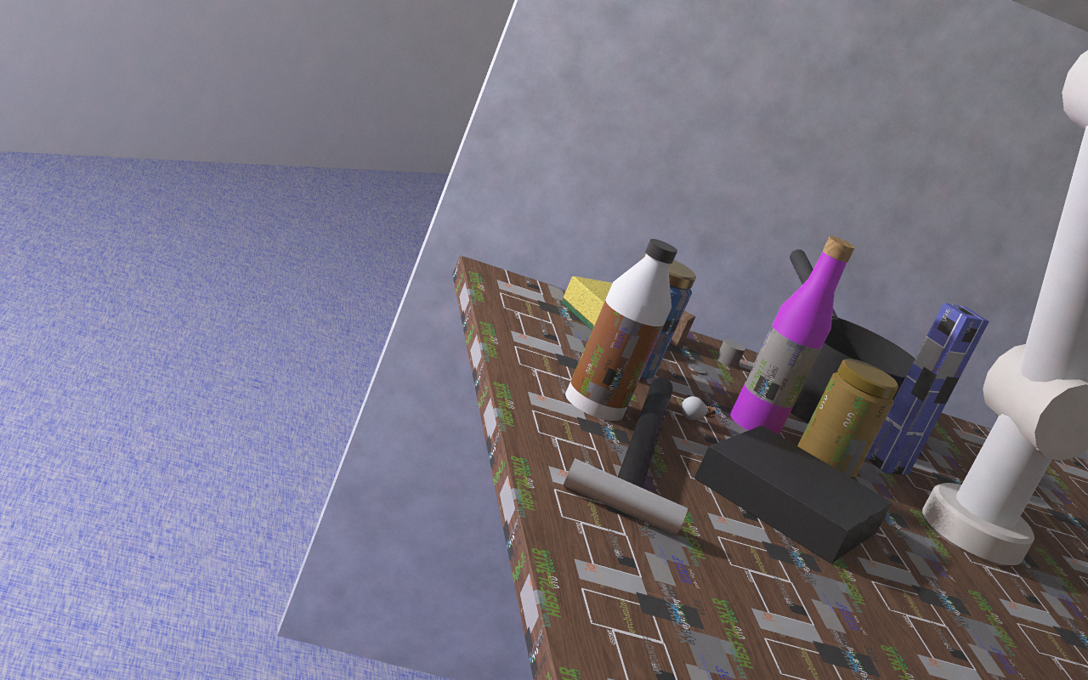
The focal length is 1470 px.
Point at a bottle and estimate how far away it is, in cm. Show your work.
Location: (792, 344)
Opposite edges: (773, 324), (821, 347)
Size in pixels = √((821 − 773)² + (347 − 324)²) = 53 px
Physical size ≈ 5.8 cm
Distance from the camera = focal length × physical size / size in pixels = 1470 × 5.8 / 53 = 160.9 cm
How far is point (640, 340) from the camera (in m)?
1.476
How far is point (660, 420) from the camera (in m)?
1.498
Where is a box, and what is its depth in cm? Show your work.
Location: (793, 492)
Opposite edges: (712, 444), (869, 537)
Size in pixels = √((869 − 712)² + (537 − 444)²) = 182 px
Physical size ≈ 18.0 cm
Distance from the camera = focal length × physical size / size in pixels = 1470 × 18.0 / 182 = 145.4 cm
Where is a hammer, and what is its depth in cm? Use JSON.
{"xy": [634, 470], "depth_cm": 134.7}
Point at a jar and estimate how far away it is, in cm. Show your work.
Location: (849, 416)
Opposite edges: (819, 400), (879, 430)
Size in pixels = √((879 − 819)² + (430 − 400)²) = 67 px
Physical size ≈ 7.0 cm
Distance from the camera = focal length × physical size / size in pixels = 1470 × 7.0 / 67 = 153.6 cm
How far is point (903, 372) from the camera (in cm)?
182.9
